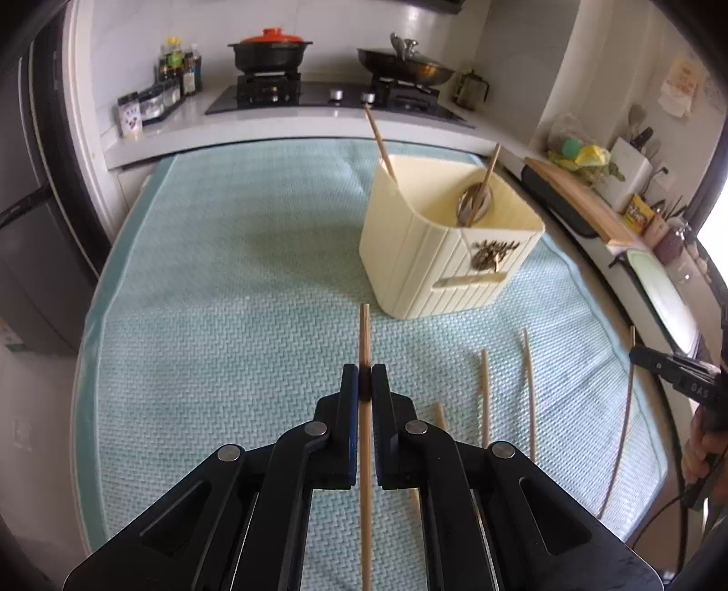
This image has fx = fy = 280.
Q: Which is closest to the camera between the spot at <350, 204> and the spot at <355, 358>?
A: The spot at <355, 358> is the nearer one.
Q: Depth of the spot at <398, 76> from the viewer? Roughly is fine.
A: It's about 0.63 m away.
Q: Which is farther from the spot the photo was taken from, the spot at <226, 462> or the spot at <170, 360>?
A: Probably the spot at <170, 360>.
Q: Is the spot at <406, 258> farther from the camera than the spot at <182, 250>, or is it the other way around?
A: Farther: the spot at <182, 250>
Q: How distant is the spot at <406, 258> from the spot at <182, 250>? Roughly is fine.
A: They're about 0.28 m apart.
